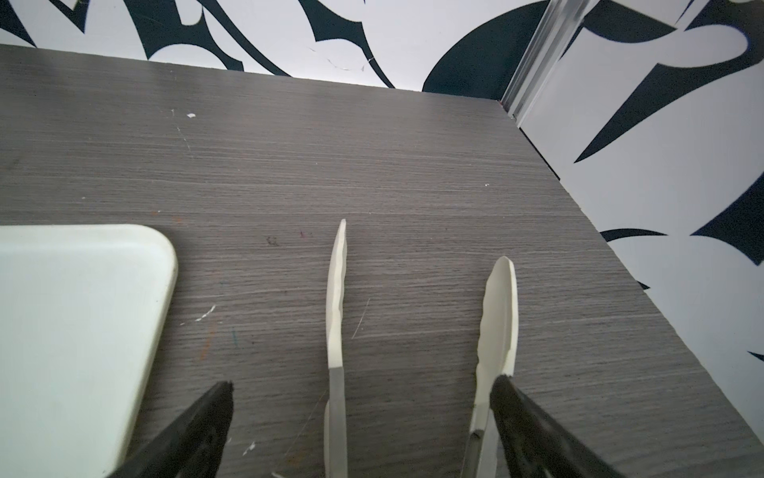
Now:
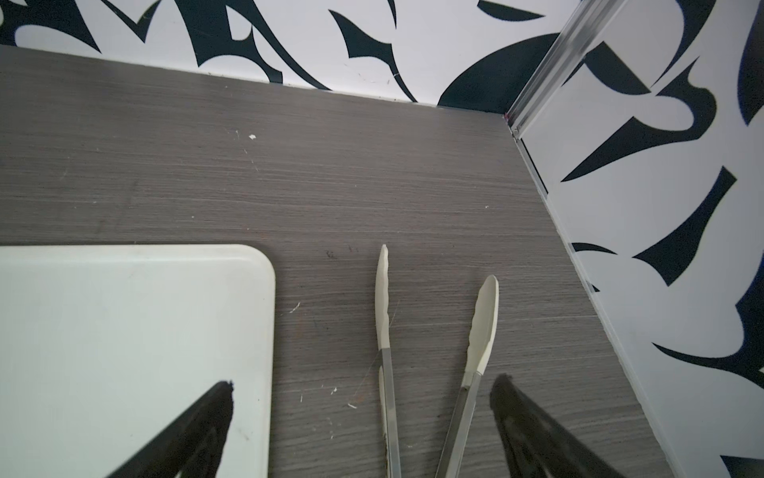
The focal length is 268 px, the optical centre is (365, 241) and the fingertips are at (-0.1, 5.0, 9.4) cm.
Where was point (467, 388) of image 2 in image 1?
[480, 435]
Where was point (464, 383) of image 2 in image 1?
[475, 426]
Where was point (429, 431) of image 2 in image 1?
out of view
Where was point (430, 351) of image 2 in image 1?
[417, 373]
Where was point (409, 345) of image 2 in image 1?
[384, 365]
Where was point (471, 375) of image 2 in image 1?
[485, 411]
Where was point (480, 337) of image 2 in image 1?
[494, 347]
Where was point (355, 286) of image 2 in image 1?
[304, 281]
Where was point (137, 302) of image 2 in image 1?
out of view
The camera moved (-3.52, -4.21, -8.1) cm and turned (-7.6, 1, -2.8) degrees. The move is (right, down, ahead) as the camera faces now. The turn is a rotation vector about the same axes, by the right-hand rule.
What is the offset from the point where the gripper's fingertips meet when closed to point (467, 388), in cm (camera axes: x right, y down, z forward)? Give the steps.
In image 1: (480, 435)
Lens distortion: small
With the camera's turn undone = (480, 435) rotated by (7.6, -1, 2.8) degrees = (458, 389)
Shift in x = 458 - 467 = -9 px, too small to triangulate
Depth by eye ≈ 22.0 cm
Right of the camera ≈ 8.5 cm
Down from the camera ≈ 11.4 cm
From the fingertips = (right, down, depth) - fingertips = (8.5, 11.4, 22.0) - (-0.1, 5.0, 9.4) = (8.6, 6.4, 12.6) cm
Between the fingers? no
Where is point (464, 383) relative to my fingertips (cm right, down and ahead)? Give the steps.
In image 1: (475, 426)
Lens distortion: small
With the camera's turn undone = (475, 426) rotated by (7.6, -1, 2.8) degrees = (454, 381)
Shift in x = 454 - 464 = -10 px
Pixels from centre = 454 - 365 = 89 px
Depth = (focal length * move right - pixels from centre * move ahead) / shift = (268 * (-3.52) - 89 * (-8.1)) / (-10) = (-943.36 - (-720.9)) / (-10) = -222.46 / (-10) = 22.2 cm
Right of the camera ≈ 8.3 cm
Down from the camera ≈ 11.1 cm
From the fingertips = (right, down, depth) - fingertips = (8.3, 11.1, 22.2) - (-0.1, 5.0, 9.4) = (8.4, 6.1, 12.8) cm
Between the fingers? no
